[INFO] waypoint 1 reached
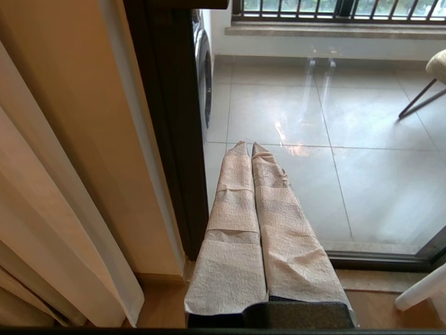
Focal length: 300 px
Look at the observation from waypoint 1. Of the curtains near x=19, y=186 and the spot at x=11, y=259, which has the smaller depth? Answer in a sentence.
The curtains near x=19, y=186 are nearer.
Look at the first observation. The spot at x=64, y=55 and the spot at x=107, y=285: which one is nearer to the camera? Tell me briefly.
the spot at x=64, y=55
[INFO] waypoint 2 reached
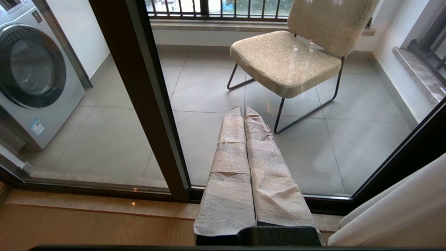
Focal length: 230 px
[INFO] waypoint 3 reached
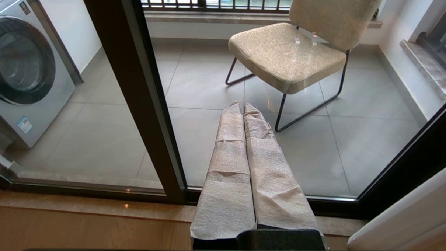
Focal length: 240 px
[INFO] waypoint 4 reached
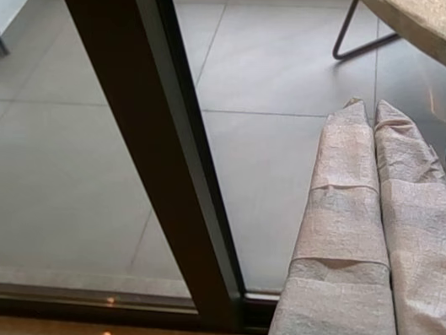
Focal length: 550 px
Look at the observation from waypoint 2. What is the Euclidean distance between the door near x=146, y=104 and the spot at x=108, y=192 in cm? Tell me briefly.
Somewhere around 80.6 centimeters.
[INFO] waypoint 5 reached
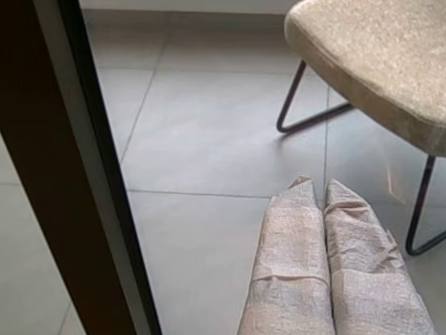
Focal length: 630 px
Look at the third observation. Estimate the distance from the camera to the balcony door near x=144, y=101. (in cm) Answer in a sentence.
Its depth is about 70.7 centimeters.
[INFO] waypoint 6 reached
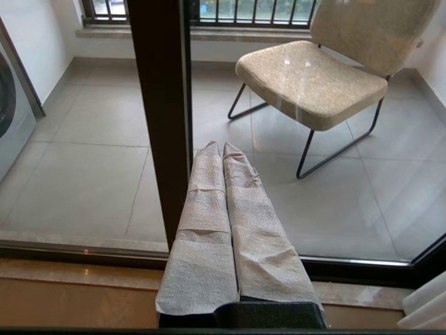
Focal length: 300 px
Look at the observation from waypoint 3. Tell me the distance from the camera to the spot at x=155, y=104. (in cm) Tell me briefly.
Maybe 73.3 centimeters.
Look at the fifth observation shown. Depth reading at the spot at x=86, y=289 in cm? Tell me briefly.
Depth: 87.4 centimeters.
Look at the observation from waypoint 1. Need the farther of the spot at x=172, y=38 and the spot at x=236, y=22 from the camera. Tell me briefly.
Probably the spot at x=236, y=22.
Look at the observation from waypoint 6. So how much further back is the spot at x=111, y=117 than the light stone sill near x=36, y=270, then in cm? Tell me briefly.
61.0 centimeters.
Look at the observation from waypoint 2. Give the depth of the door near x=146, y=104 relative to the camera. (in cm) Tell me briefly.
Depth: 70.3 centimeters.
